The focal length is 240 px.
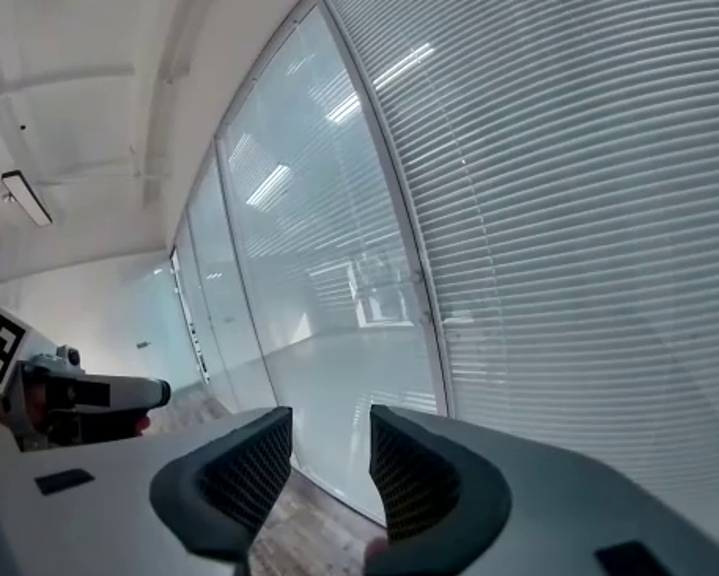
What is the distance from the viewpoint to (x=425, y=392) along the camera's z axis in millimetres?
646

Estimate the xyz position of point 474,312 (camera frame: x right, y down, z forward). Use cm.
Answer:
(27.4, 5.7, 54.3)

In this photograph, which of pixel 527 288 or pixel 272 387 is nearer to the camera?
pixel 527 288

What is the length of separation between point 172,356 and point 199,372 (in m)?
0.526

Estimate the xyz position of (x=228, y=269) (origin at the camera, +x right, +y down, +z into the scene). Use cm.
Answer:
(-87.1, -12.5, 144.5)

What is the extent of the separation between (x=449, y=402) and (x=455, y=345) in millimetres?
169

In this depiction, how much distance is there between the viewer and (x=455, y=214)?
528 millimetres

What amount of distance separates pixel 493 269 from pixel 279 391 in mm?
1305

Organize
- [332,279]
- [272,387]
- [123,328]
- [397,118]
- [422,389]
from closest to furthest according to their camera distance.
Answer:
[397,118], [422,389], [332,279], [272,387], [123,328]

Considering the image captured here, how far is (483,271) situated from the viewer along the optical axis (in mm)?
513

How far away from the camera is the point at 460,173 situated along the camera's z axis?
0.497 metres

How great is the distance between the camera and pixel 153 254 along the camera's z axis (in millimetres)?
3073

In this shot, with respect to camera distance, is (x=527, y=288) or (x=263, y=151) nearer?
(x=527, y=288)

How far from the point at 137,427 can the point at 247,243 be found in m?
1.200

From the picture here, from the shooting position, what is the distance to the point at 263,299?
118.7 centimetres

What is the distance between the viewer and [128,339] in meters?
2.640

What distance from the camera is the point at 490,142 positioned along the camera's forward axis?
1.440 ft

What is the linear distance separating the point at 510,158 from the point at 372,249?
1.352 ft

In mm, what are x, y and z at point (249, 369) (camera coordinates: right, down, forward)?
(-797, 595, 1564)

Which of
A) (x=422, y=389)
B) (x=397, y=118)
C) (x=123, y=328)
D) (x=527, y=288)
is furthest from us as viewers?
(x=123, y=328)

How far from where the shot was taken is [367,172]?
2.072 ft

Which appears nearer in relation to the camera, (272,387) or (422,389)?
(422,389)

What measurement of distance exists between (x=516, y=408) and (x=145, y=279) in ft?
14.919
